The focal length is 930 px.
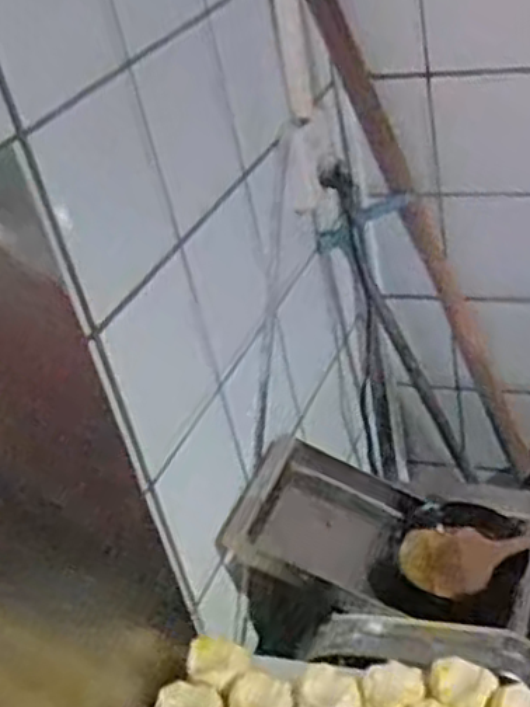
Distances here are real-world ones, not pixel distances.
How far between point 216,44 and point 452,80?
360mm

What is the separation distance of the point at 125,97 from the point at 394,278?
57.1 centimetres

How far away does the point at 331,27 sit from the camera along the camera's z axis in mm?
1072

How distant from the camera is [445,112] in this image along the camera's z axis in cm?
115.9

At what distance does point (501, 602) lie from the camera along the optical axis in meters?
0.897

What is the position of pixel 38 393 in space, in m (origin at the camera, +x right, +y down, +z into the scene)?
(-0.223, 0.043, 0.969)

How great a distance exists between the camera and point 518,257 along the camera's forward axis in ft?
4.005

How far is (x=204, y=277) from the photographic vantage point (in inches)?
34.81

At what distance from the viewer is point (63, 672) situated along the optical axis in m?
0.853

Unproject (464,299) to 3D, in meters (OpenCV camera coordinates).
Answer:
(0.277, -0.074, 1.281)

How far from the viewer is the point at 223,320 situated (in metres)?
0.928

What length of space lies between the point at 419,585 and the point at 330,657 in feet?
0.381

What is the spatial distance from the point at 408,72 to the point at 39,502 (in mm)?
651

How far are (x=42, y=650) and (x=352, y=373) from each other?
1.855ft

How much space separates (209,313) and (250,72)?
25.5 centimetres

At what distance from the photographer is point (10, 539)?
98.2 centimetres

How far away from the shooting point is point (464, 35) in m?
1.109

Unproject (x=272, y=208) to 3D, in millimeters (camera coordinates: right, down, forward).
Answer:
(11, -153, 1030)
